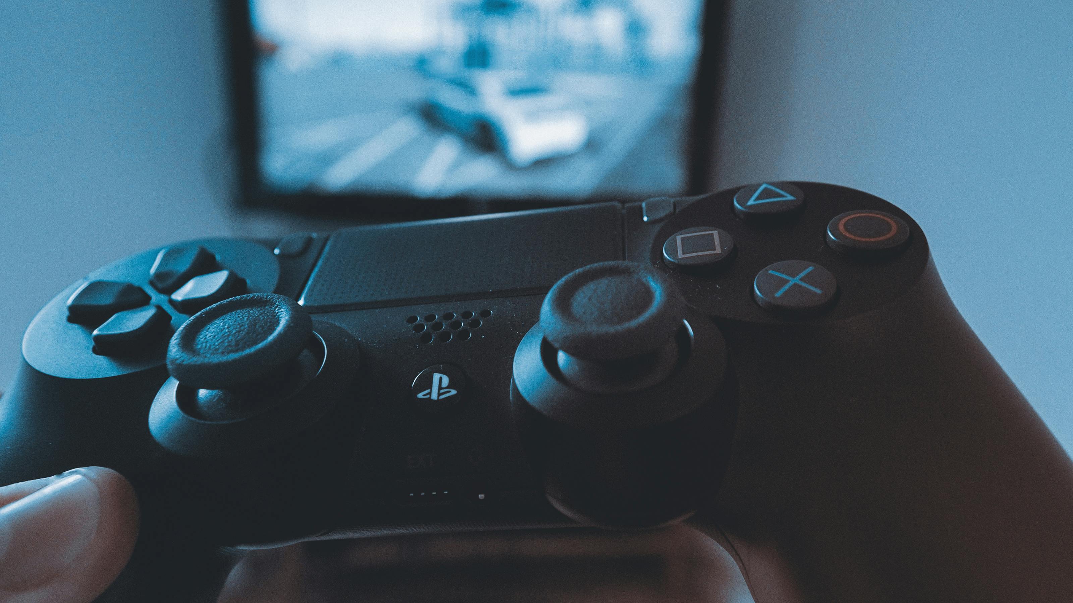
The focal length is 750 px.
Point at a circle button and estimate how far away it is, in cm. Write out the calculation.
Position in the image: (867, 233)
Opposite edges: (827, 232), (908, 234)
Span in the image = √((908 − 827)² + (234 − 232)²) = 81 px
Actual span ≈ 1.1 cm
Distance = focal length × actual span ÷ span in the image = 750 × 1.1 ÷ 81 = 10.2 cm
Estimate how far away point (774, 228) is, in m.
0.114
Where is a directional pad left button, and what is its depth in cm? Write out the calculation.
Position in the image: (103, 300)
Opposite edges: (68, 309), (147, 293)
Span in the image = √((147 − 68)² + (309 − 293)²) = 81 px
Actual span ≈ 1.3 cm
Distance = focal length × actual span ÷ span in the image = 750 × 1.3 ÷ 81 = 12.0 cm
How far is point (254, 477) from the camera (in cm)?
9.8
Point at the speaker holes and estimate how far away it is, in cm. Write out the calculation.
Position in the image: (446, 325)
Opposite edges: (411, 329), (492, 313)
Span in the image = √((492 − 411)² + (329 − 313)²) = 83 px
Actual span ≈ 1.3 cm
Distance = focal length × actual span ÷ span in the image = 750 × 1.3 ÷ 83 = 11.7 cm
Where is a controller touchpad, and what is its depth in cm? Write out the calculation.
Position in the image: (461, 258)
Opposite edges: (310, 280), (619, 235)
Span in the image = √((619 − 310)² + (280 − 235)²) = 312 px
Actual span ≈ 5.5 cm
Distance = focal length × actual span ÷ span in the image = 750 × 5.5 ÷ 312 = 13.2 cm
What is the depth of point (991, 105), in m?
0.149
